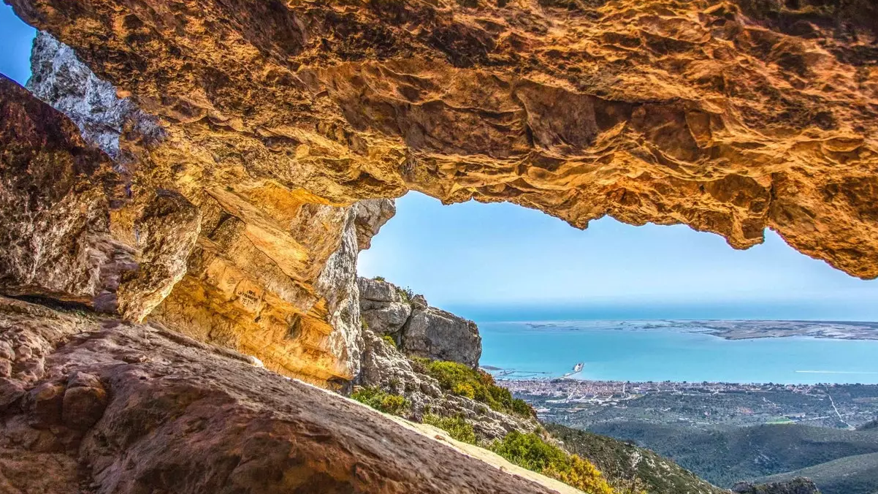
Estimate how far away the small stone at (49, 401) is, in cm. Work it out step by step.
Edges: (46, 380), (46, 427)
Actual span ≈ 34.6 cm
Span in pixels = 427 - 380 = 47 px
Focal length ≈ 500 px
Distance from the camera = focal length × actual span / span in pixels = 500 × 34.6 / 47 = 368.1 cm
